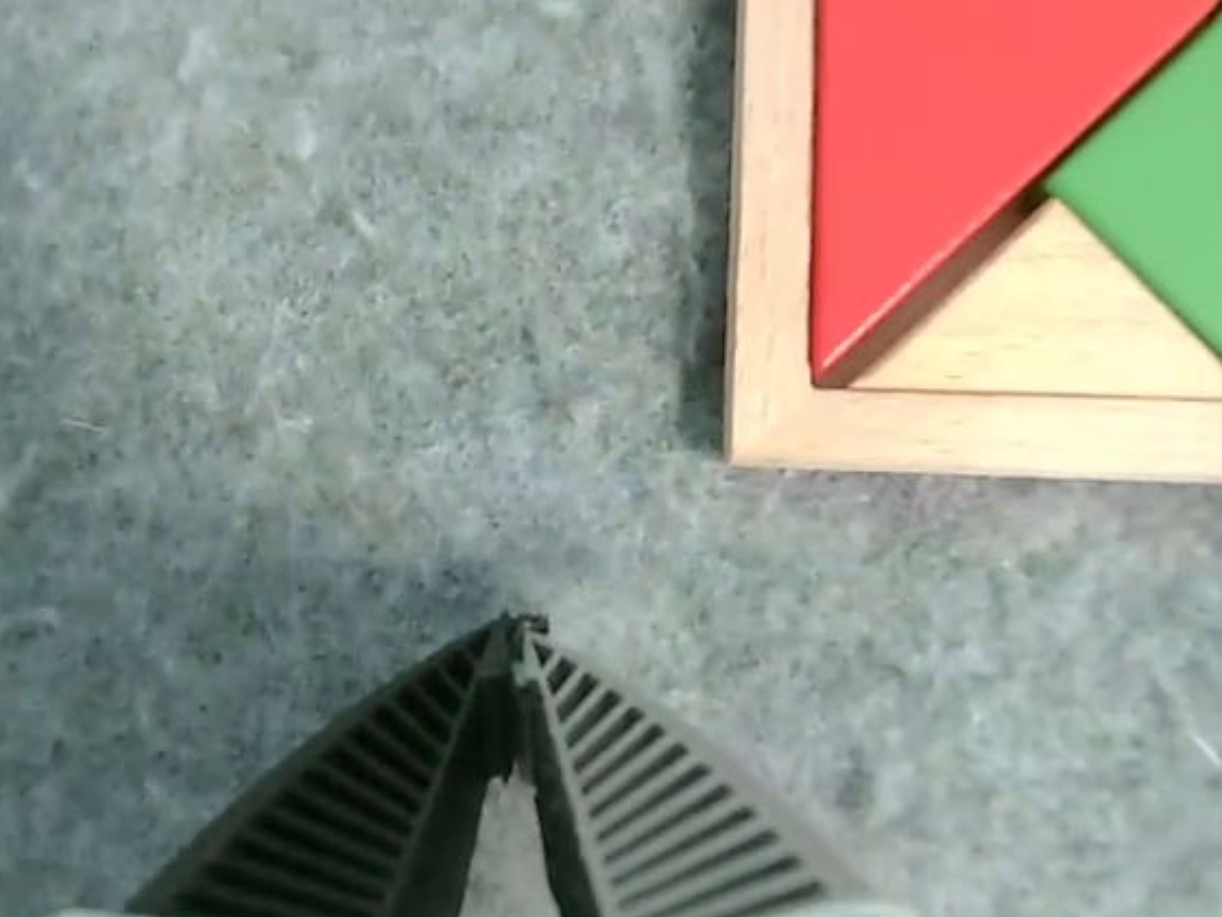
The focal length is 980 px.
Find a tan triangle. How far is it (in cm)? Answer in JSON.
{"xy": [1050, 319], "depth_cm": 13.0}
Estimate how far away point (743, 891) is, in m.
0.080
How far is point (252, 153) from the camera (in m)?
0.141
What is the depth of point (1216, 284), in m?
0.122
